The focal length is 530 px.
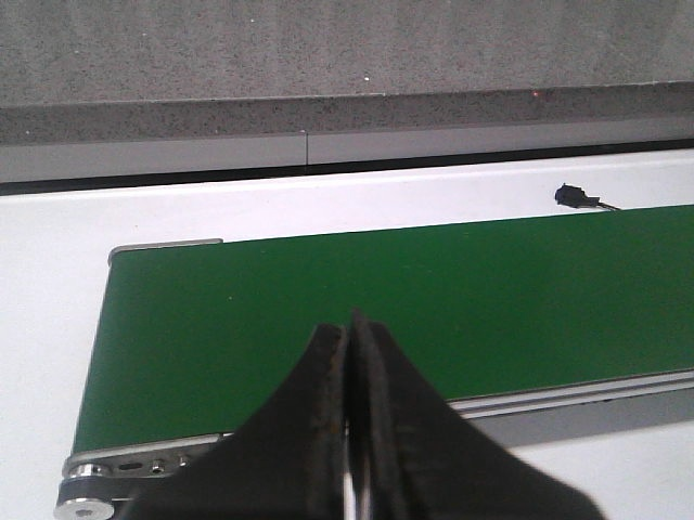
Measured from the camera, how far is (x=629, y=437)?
0.368 metres

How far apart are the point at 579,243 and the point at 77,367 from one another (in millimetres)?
387

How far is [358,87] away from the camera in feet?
1.739

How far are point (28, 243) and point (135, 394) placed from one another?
0.259m

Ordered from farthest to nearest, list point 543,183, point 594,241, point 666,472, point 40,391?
point 543,183, point 594,241, point 40,391, point 666,472

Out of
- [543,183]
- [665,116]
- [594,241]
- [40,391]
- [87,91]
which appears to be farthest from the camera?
[665,116]

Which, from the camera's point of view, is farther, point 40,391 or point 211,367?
point 40,391

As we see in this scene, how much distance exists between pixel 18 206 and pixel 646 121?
26.91 inches

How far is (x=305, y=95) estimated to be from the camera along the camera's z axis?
51.4 centimetres

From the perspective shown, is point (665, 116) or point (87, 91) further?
point (665, 116)

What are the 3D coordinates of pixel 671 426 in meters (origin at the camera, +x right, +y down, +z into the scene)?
(0.228, 0.134, 0.376)

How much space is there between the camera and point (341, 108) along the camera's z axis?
0.529m

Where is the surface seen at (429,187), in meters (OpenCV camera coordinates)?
(0.088, -0.052, 0.572)

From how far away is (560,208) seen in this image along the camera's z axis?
21.84 inches

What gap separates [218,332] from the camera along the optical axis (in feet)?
1.109

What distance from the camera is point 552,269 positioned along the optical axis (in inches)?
15.34

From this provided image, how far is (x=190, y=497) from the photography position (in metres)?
0.056

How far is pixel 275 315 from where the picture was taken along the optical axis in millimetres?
350

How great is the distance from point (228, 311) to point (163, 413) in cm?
7.6

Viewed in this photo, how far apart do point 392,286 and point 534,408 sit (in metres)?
0.117

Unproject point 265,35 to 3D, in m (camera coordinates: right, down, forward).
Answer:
(-0.095, -0.230, 0.612)

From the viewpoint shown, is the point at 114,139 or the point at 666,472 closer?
the point at 666,472

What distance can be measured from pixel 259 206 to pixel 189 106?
0.377 feet
